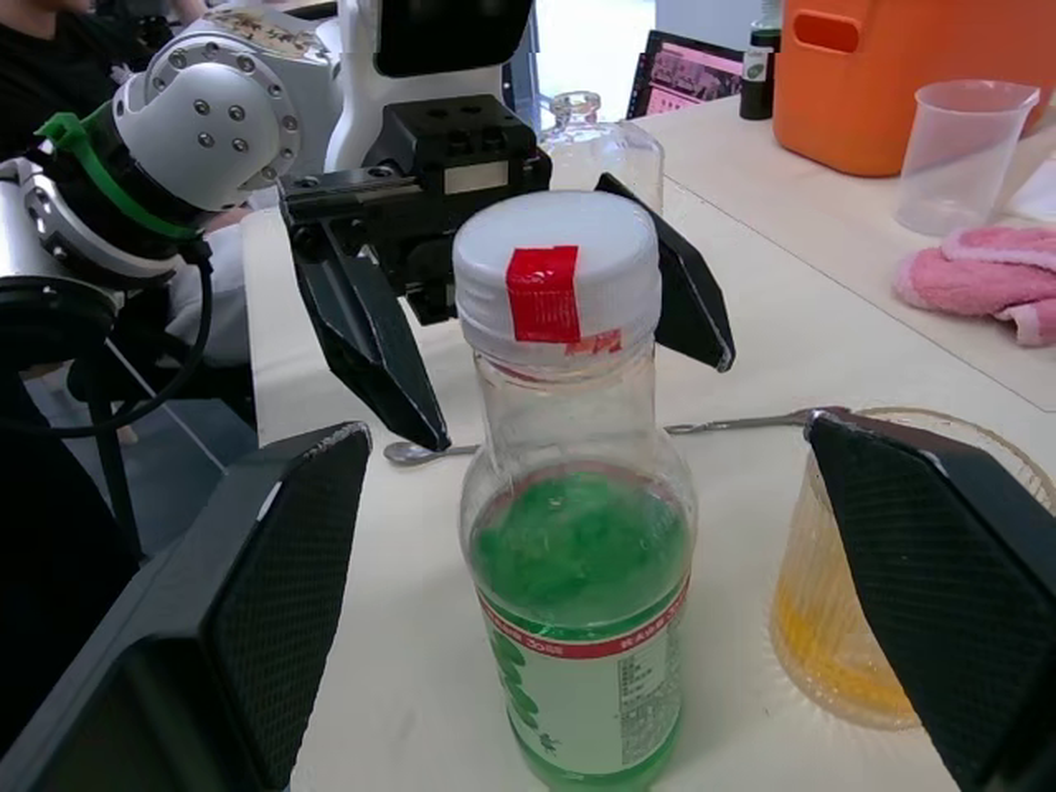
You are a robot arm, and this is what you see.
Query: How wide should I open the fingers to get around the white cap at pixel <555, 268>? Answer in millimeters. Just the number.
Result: 36
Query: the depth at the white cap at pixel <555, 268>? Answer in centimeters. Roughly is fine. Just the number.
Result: 10
